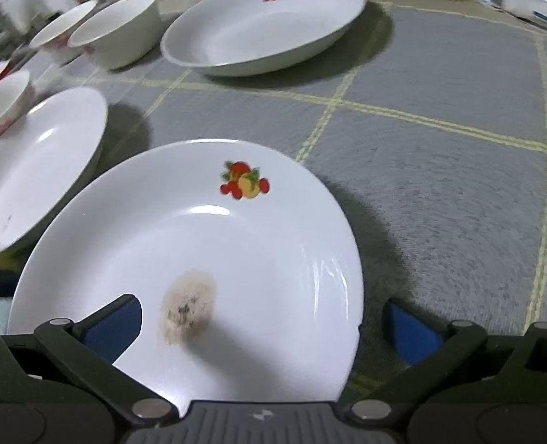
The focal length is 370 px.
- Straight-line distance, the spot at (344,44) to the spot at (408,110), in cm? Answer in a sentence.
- The 3D distance between the spot at (344,44) and the spot at (408,110) comes to 9.9 cm.
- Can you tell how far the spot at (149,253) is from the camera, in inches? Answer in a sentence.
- The range from the camera to the spot at (149,253) is 7.7 in.
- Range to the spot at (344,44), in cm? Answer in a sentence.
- From the lens, the spot at (344,44) is about 27.6 cm away.
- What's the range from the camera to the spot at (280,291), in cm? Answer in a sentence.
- The spot at (280,291) is at a depth of 16.1 cm.
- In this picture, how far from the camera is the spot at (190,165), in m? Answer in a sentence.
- In this image, the depth of the spot at (190,165) is roughly 0.199 m.
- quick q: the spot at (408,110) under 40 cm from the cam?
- yes
